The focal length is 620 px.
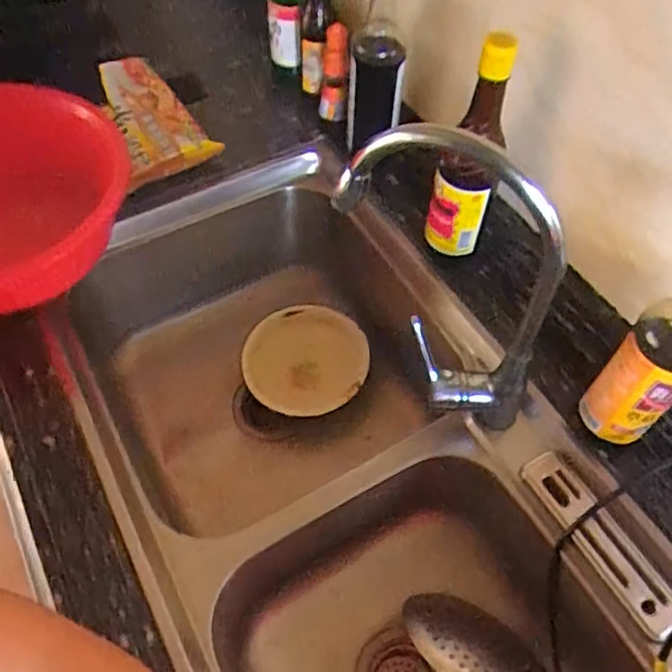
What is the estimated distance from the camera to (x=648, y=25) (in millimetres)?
448

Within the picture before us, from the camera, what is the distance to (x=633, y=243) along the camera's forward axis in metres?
0.574

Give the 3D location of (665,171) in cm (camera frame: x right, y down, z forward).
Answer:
(26.4, -13.2, 49.5)

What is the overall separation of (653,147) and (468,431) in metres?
0.319

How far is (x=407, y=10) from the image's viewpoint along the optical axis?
2.221ft

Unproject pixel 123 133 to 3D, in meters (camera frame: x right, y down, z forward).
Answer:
(-0.261, -0.247, 0.756)

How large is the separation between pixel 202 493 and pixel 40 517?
26.5cm

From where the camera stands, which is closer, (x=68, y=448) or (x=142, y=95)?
(x=68, y=448)

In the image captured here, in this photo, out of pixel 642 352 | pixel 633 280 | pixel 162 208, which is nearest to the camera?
pixel 642 352

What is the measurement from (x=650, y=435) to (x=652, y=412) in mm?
72

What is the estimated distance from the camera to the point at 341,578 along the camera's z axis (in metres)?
0.686

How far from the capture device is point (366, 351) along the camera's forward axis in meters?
0.855

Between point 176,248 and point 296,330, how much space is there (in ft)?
0.675

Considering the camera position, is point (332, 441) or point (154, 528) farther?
point (332, 441)

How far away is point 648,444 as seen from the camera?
589 mm

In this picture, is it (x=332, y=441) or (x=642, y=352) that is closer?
(x=642, y=352)

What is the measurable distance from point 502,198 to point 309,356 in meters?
0.347

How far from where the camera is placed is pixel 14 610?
0.292 metres

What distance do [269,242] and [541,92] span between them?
1.393 feet

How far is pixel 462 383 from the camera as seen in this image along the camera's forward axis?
1.971ft

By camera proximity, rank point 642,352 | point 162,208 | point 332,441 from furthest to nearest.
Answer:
point 332,441, point 162,208, point 642,352

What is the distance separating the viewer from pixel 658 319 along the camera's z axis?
482 millimetres

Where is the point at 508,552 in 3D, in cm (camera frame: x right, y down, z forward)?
(18.6, 23.4, 66.7)
